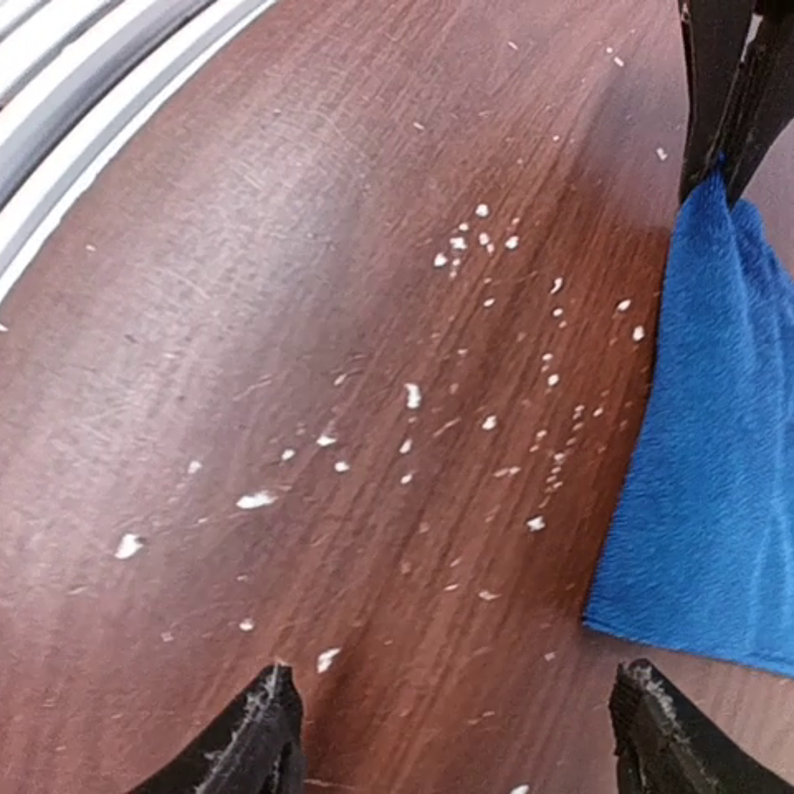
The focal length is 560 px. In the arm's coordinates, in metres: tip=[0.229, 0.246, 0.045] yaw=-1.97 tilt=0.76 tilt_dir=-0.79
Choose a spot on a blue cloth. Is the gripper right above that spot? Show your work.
Blue cloth: at (789, 538)
Spot straight below the gripper: (408, 658)
Error right in the image ≈ 0.126 m
Error up in the image ≈ 0.023 m
Image right, in the arm's axes = (cos(yaw), sin(yaw)) = (cos(-1.97), sin(-1.97)) = (-0.389, -0.921)
Image up, in the arm's axes = (-sin(yaw), cos(yaw)) = (0.921, -0.389)
Move = error right * image right + error up * image up = 0.126 * (-0.389, -0.921) + 0.023 * (0.921, -0.389) = (-0.028, -0.125) m
New position = tip + move = (0.229, 0.246) + (-0.028, -0.125) = (0.201, 0.121) m
Distance to move = sqrt((-0.028)^2 + (-0.125)^2) = 0.128 m
Lined up (within 0.02 m)? 0.128 >= 0.02, so no
